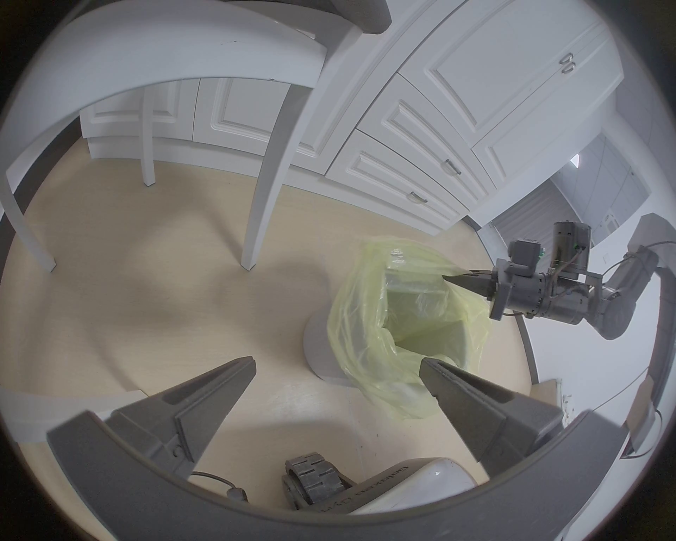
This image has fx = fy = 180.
3D dist the surface at column 310, row 324 to the surface at column 254, row 114 ... 20.1 inches.
less depth (the surface at column 310, row 324 vs the surface at column 226, row 345) ... The surface at column 226, row 345.
viewer distance to the surface at column 279, row 405 ... 11.0 inches.
the surface at column 254, row 114 vs the surface at column 345, row 252 nearer camera ... The surface at column 254, row 114.
spatial distance the surface at column 189, row 259 to the surface at column 246, row 220 ... 6.8 inches.
camera range to the surface at column 246, row 220 ... 16.8 inches.
the surface at column 189, row 259 z distance from camera ... 12.3 inches.
